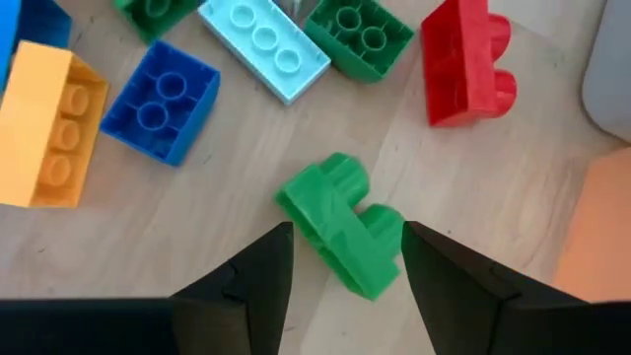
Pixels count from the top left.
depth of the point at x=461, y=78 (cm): 15.6
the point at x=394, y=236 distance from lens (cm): 14.5
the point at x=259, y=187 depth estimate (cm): 16.3
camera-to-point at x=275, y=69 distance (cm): 16.0
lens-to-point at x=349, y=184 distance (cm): 14.4
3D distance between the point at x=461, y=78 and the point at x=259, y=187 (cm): 11.5
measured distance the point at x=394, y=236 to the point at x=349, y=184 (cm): 3.1
